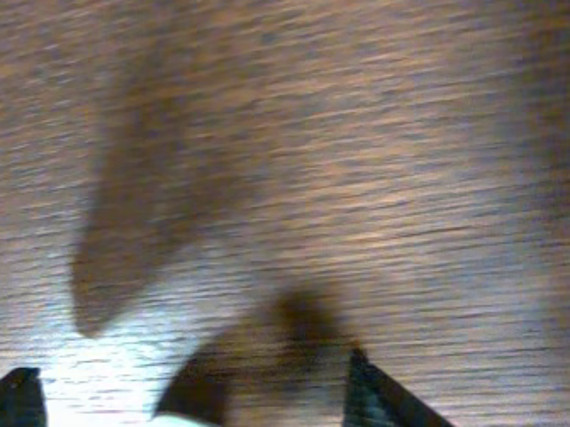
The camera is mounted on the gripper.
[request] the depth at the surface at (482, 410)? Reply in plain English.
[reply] Looking through the camera, the surface at (482, 410) is about 0.100 meters away.
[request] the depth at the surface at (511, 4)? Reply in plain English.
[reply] Looking through the camera, the surface at (511, 4) is about 0.074 meters away.
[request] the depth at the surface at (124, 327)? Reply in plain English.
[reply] Looking through the camera, the surface at (124, 327) is about 0.098 meters away.
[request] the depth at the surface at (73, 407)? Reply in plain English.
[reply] Looking through the camera, the surface at (73, 407) is about 0.107 meters away.
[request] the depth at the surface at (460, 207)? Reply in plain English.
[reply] Looking through the camera, the surface at (460, 207) is about 0.086 meters away.
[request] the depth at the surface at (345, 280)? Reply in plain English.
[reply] Looking through the camera, the surface at (345, 280) is about 0.092 meters away.
